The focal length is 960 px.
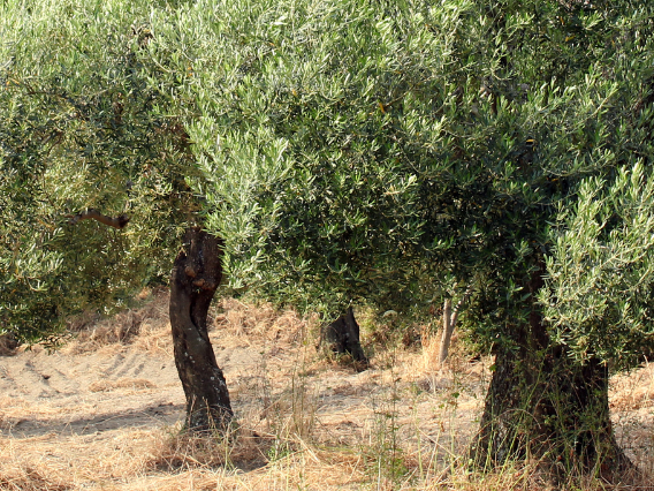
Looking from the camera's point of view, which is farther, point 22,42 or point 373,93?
point 22,42

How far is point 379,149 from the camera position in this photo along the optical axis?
293 inches

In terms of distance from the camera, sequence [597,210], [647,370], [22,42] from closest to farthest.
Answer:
[597,210] → [22,42] → [647,370]

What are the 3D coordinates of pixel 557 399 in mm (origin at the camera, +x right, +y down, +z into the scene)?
(2078, 1378, 8987)

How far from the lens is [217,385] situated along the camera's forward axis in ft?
39.5

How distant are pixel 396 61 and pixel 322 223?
142cm

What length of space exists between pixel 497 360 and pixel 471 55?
121 inches

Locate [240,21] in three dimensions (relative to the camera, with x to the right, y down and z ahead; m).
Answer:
(-0.72, -1.86, 7.80)

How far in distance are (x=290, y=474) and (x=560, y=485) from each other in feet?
8.88

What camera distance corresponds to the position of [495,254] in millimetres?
7895

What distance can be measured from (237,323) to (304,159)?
16.4 meters

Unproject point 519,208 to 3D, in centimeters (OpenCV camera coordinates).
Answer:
(153, -30, 775)

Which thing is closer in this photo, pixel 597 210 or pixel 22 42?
pixel 597 210

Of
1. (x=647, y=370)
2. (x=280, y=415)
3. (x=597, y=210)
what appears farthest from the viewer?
(x=647, y=370)

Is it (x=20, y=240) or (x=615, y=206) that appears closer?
(x=615, y=206)

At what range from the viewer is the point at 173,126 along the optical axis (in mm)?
9203

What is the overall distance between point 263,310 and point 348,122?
1649cm

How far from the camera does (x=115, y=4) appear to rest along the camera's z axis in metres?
8.86

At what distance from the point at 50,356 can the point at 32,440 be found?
8.99 metres

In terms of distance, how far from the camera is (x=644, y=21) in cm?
813

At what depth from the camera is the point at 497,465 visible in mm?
9415

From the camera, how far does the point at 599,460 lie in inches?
359

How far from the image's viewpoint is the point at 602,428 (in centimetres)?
918
